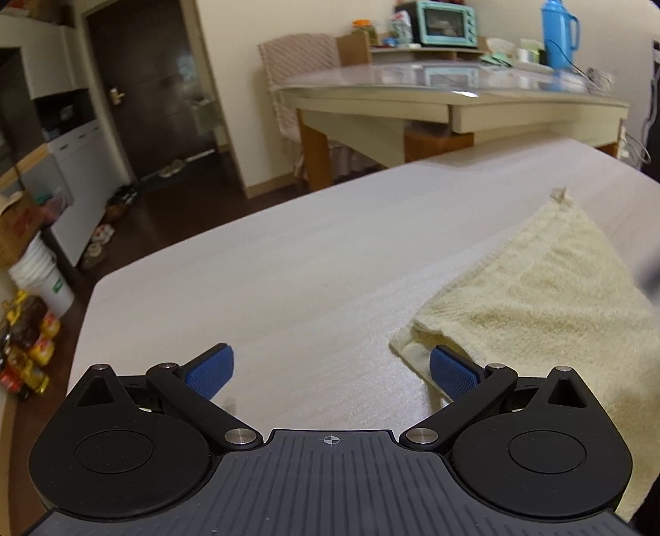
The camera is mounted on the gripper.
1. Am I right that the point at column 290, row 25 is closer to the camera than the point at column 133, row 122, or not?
yes
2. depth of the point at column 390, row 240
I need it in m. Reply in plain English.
Roughly 0.26 meters from the viewpoint.
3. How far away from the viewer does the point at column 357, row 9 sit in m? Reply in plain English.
Depth: 1.32 meters.
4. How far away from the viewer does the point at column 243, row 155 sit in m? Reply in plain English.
1.70 meters, roughly.
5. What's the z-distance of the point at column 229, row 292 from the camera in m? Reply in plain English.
0.24 meters.
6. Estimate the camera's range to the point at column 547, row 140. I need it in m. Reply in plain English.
It's 0.41 meters away.
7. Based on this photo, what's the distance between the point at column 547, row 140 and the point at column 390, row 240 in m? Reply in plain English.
About 0.42 meters.
